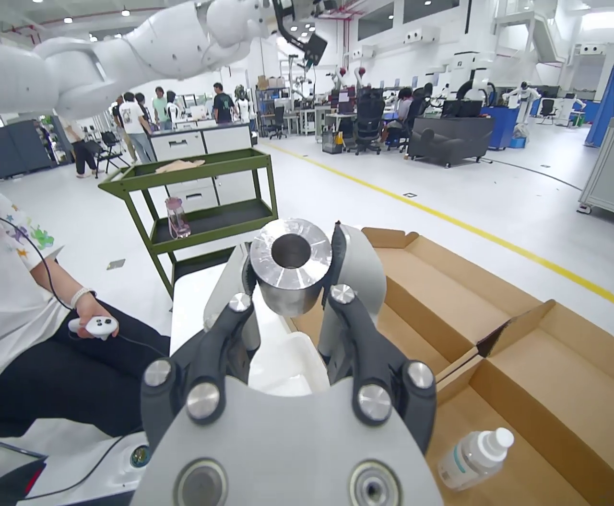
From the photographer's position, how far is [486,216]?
1.84 metres

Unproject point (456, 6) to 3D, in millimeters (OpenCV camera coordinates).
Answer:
(3120, -4676, 4010)

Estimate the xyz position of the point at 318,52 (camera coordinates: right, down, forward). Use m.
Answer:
(0.037, -0.374, 0.436)

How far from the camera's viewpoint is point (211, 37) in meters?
0.42

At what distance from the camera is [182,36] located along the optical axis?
399 millimetres

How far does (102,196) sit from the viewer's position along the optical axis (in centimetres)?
314.4

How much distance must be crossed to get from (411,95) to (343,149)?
1.40 meters

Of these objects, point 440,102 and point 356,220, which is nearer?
point 356,220

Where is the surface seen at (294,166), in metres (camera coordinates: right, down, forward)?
(-0.097, -1.241, 3.705)

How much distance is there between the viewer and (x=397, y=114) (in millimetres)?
3833

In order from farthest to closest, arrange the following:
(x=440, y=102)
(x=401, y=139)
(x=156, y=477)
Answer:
(x=401, y=139)
(x=440, y=102)
(x=156, y=477)

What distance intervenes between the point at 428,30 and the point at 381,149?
9.863 ft

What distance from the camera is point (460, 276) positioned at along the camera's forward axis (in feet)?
1.70

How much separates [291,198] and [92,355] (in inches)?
87.23

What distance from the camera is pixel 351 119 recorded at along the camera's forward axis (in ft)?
13.22

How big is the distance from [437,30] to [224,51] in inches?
252.72

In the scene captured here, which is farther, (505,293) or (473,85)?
(473,85)

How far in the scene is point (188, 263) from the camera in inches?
56.76

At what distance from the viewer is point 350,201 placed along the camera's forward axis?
7.745ft

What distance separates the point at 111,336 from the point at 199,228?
741mm

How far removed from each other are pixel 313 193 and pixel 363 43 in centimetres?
523.6

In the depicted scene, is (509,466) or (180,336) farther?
(180,336)

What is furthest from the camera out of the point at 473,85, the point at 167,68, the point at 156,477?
the point at 473,85
